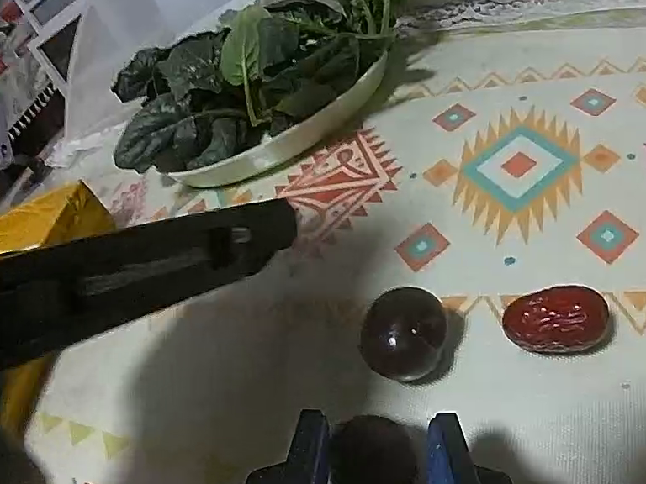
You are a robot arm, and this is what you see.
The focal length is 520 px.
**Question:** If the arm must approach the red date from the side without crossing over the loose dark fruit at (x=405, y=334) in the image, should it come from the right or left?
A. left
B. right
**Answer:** B. right

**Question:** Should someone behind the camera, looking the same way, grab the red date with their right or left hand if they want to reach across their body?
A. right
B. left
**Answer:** B. left

